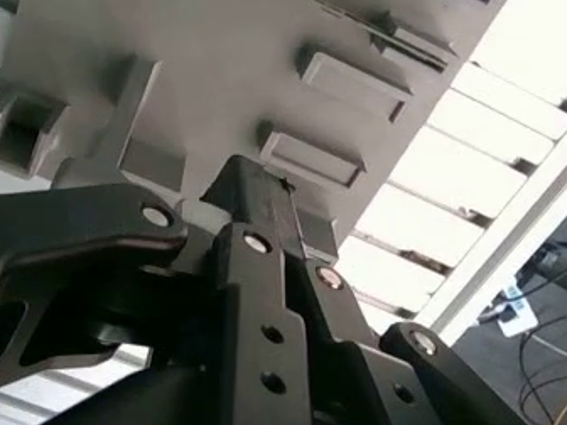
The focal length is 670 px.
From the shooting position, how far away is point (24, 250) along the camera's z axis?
90 millimetres

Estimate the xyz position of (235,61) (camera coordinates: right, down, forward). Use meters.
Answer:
(-0.025, -0.077, 0.345)

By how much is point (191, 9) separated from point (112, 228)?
248mm

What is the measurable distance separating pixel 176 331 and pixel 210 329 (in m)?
0.02

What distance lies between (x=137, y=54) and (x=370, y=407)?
28.3 centimetres

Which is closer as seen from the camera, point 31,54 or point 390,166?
point 31,54

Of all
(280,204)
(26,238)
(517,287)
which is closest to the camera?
(26,238)

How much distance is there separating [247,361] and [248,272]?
0.087 ft

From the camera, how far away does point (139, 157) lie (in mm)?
349

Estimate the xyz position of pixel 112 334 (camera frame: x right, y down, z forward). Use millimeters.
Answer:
(-30, 22, 116)

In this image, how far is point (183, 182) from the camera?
0.38 m

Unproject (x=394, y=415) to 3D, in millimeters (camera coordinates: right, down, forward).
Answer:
(15, 28, 92)

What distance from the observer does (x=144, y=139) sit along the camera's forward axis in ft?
1.19

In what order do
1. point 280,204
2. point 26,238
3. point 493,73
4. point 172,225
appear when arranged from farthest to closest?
point 493,73
point 280,204
point 172,225
point 26,238

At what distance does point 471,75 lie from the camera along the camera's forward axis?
1.200 ft

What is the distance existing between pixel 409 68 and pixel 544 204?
0.14 metres

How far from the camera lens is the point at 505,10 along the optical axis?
1.147 feet

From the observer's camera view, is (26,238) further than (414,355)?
No

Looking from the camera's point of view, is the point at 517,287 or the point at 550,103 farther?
the point at 517,287

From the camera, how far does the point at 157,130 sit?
361mm

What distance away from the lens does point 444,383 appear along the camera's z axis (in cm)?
11.5

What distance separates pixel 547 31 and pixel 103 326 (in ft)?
1.03

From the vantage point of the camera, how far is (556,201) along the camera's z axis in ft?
1.33
